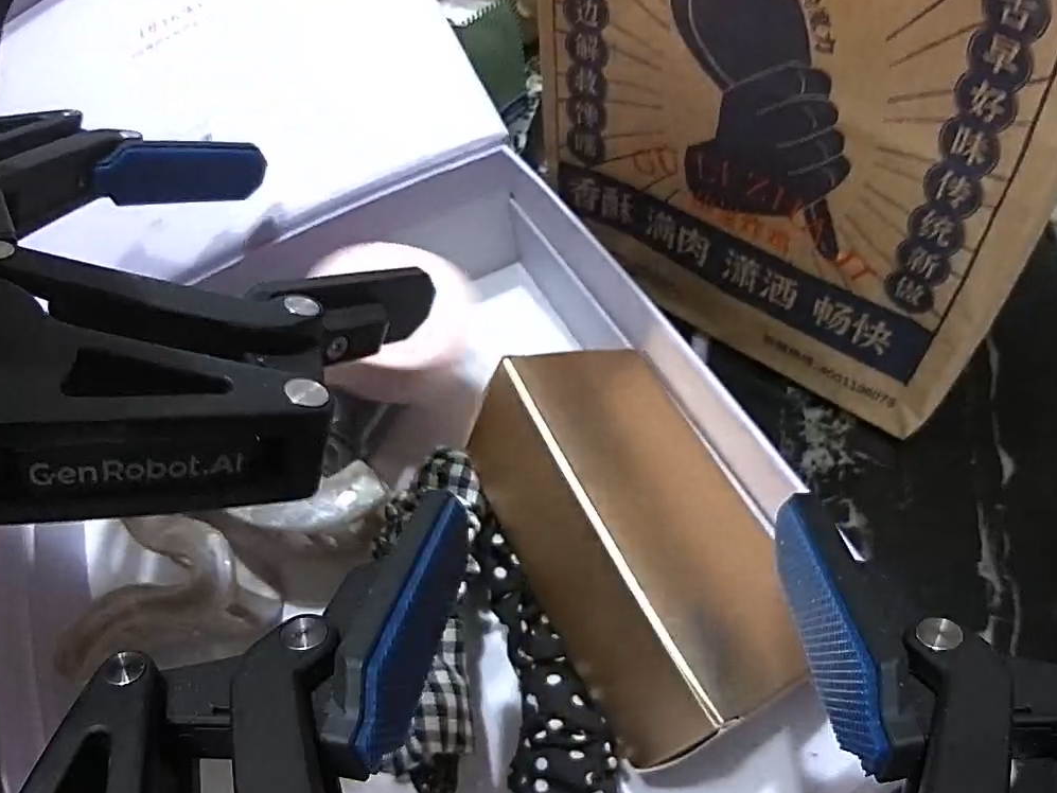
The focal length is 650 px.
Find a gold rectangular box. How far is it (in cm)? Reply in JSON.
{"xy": [649, 561], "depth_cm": 13.0}
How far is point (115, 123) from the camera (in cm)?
19.5
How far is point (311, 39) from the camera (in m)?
0.22
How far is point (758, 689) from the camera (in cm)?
11.4
